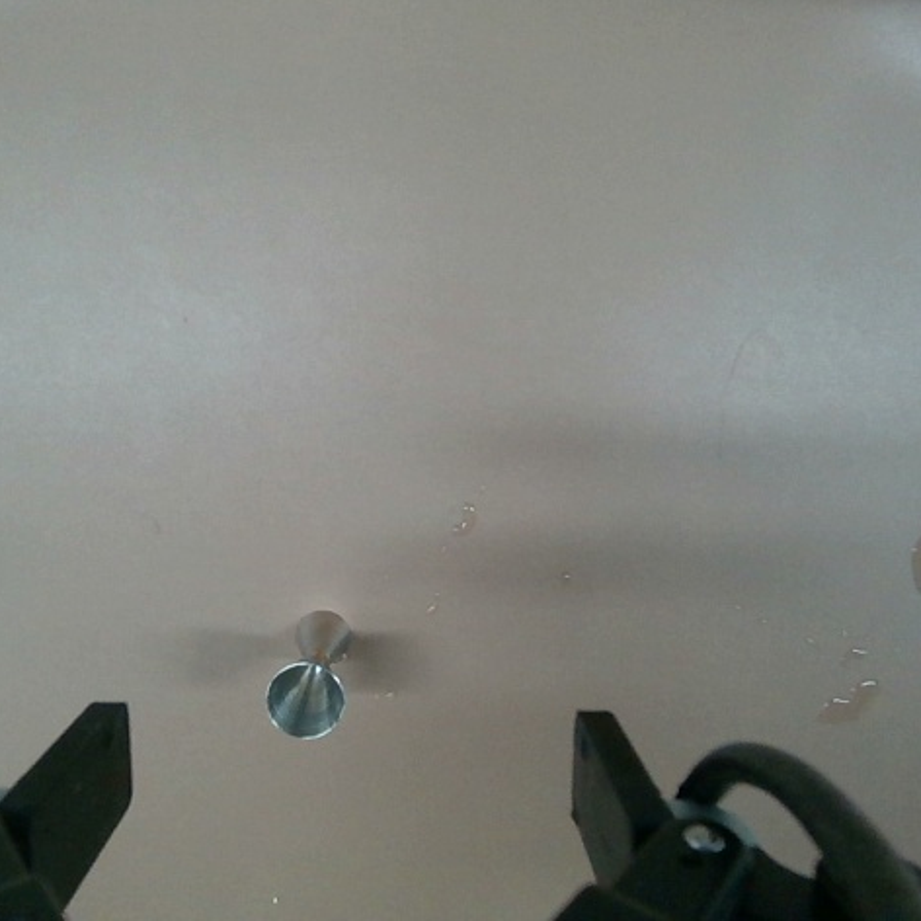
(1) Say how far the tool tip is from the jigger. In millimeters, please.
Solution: 318 millimeters.
